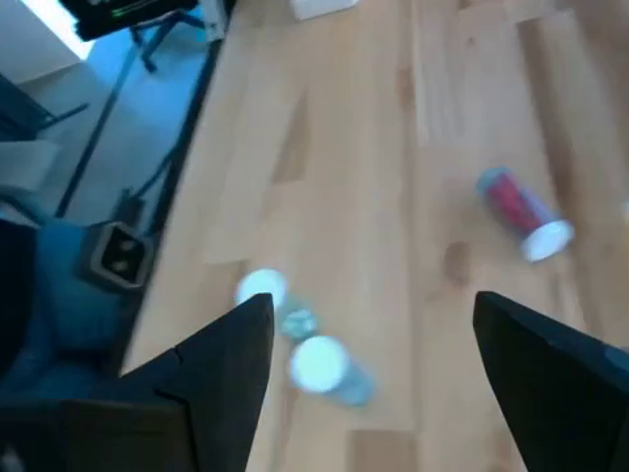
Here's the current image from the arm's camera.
What depth does the camera see pixel column 359, row 409 at? I need it in metres.
0.247 metres

Could you figure out which of pixel column 315, row 277 and pixel column 602, row 258 is farther away?
Pixel column 315, row 277

Work out how far pixel column 33, row 102 is from the camera's viewpoint. I need it in metres.
2.449 metres

Q: distance between pixel column 315, row 277 and pixel column 444, row 163? I need it in metres.
0.127 metres

Relative to pixel column 444, row 163, how far back does pixel column 294, row 30 sit? I need it in metres.
0.163 metres

Checking: how far is pixel column 400, row 362 from my camera right now? I need it in metres.
0.251 metres

